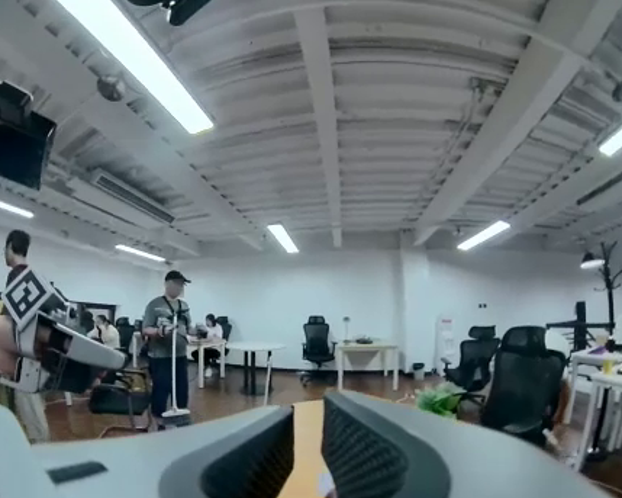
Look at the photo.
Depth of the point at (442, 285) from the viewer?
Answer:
about 14.0 feet
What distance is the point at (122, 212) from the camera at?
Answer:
about 9.0 feet
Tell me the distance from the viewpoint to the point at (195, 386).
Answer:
about 9.8 feet
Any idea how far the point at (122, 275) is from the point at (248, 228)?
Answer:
about 12.3 feet
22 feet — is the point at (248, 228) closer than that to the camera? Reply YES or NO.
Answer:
YES
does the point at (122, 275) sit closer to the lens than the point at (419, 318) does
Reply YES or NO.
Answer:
NO
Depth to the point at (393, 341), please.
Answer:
about 13.2 feet
